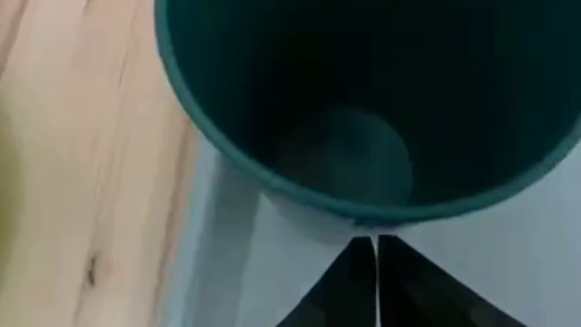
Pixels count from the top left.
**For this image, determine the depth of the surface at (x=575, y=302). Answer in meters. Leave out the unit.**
0.167

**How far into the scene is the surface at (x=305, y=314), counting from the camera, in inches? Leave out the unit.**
2.7

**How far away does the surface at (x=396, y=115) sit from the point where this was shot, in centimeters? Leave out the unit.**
16.7

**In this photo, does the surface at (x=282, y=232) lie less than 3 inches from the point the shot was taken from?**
No.

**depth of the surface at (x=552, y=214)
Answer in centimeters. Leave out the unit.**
17.8

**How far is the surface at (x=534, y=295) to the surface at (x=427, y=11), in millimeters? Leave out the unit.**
112

